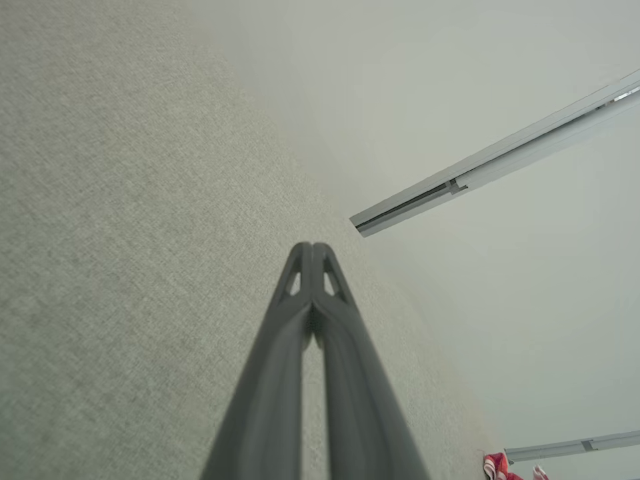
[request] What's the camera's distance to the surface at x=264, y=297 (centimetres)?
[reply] 23 centimetres
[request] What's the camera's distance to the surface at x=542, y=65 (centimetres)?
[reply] 54 centimetres
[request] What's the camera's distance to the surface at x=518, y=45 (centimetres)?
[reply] 54 centimetres
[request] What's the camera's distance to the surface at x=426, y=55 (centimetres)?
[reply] 57 centimetres
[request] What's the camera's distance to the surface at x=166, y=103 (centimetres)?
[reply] 24 centimetres
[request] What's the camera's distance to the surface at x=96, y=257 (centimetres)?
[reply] 15 centimetres
